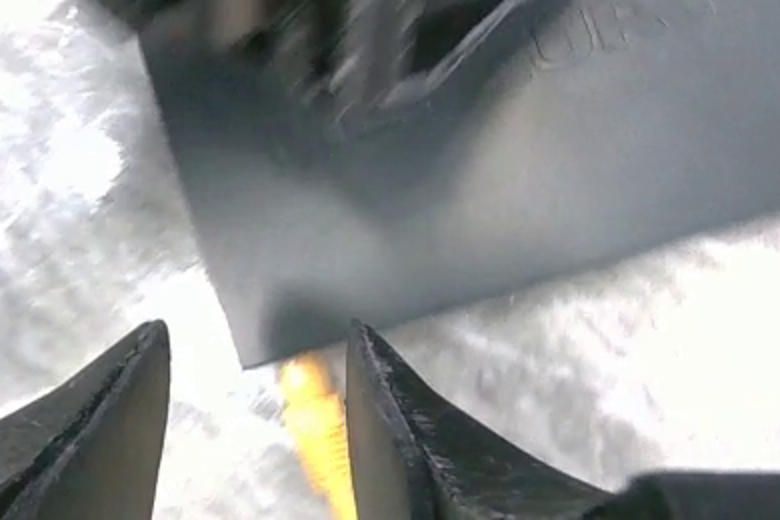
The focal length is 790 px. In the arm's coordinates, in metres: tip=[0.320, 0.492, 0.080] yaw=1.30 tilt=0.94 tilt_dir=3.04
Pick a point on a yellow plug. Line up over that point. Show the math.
Yellow plug: at (313, 405)
Spot straight below the gripper: (295, 330)
Offset right in the picture: about 0.002 m
Offset up in the picture: about -0.019 m
Picture right, in the arm's axes = (cos(yaw), sin(yaw)) = (cos(1.30), sin(1.30)) = (0.267, 0.964)
Picture up, in the arm's axes = (-sin(yaw), cos(yaw)) = (-0.964, 0.267)
Move = offset right * picture right + offset up * picture up = 0.002 * (0.267, 0.964) + (-0.019) * (-0.964, 0.267) = (0.019, -0.003) m
New position = tip + move = (0.320, 0.492) + (0.019, -0.003) = (0.339, 0.489) m
Length of the move = sqrt(0.019^2 + (-0.003)^2) = 0.019 m
Lined up before the move (within 0.02 m)? 0.019 < 0.02, so yes
